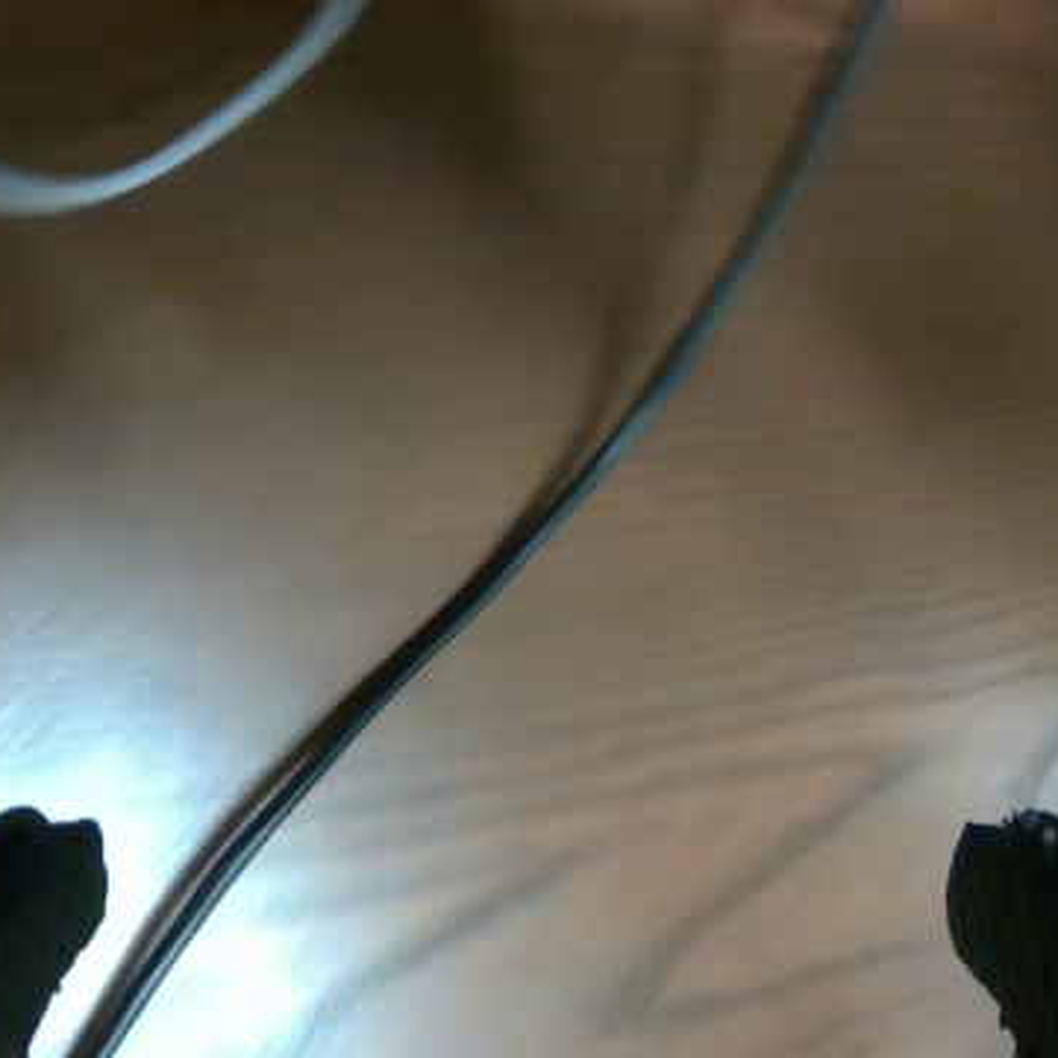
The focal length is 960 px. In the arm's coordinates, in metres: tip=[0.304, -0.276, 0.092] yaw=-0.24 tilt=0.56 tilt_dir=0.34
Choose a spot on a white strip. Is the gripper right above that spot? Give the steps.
White strip: at (13, 189)
Where the gripper would land: (286, 631)
Error right in the picture ≈ -0.042 m
Error up in the picture ≈ 0.078 m
Picture right, in the arm's axes = (cos(yaw), sin(yaw)) = (cos(-0.24), sin(-0.24)) = (0.971, -0.238)
Picture up, in the arm's axes = (-sin(yaw), cos(yaw)) = (0.238, 0.971)
Move = error right * picture right + error up * picture up = -0.042 * (0.971, -0.238) + 0.078 * (0.238, 0.971) = (-0.022, 0.086) m
Goal = tip + move = (0.304, -0.276) + (-0.022, 0.086) = (0.282, -0.190) m
Length of the move = sqrt((-0.022)^2 + 0.086^2) = 0.089 m
Lined up (within 0.02 m)? 0.089 >= 0.02, so no
